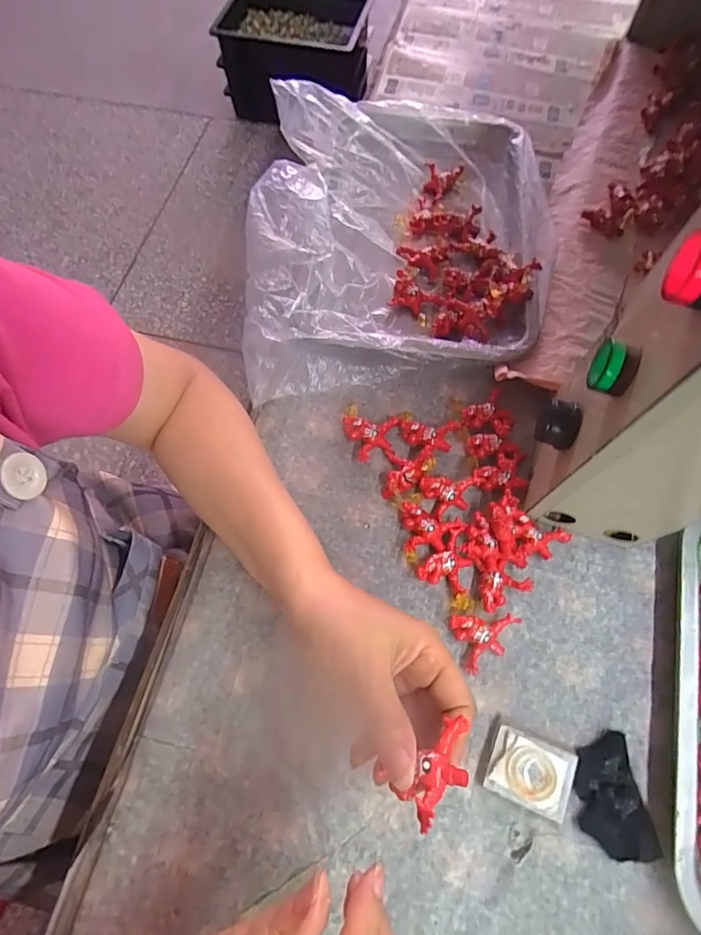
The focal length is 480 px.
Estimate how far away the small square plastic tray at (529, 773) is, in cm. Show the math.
Edge pixels: (488, 757), (571, 791)
Physical size ≈ 5.5 cm
Size in pixels = √((571 − 488)² + (791 − 757)²) = 90 px
Depth = focal length × physical size / size in pixels = 480 × 5.5 / 90 = 29.3 cm
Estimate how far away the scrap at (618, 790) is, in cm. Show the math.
Edge pixels: (606, 730), (648, 863)
Physical size ≈ 8.6 cm
Size in pixels = √((648 − 606)² + (863 − 730)²) = 139 px
Depth = focal length × physical size / size in pixels = 480 × 8.6 / 139 = 29.7 cm
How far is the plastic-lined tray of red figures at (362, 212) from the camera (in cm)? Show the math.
Edge pixels: (294, 79), (294, 396)
Physical size ≈ 30.2 cm
Size in pixels = 396 − 79 = 317 px
Depth = focal length × physical size / size in pixels = 480 × 30.2 / 317 = 45.7 cm
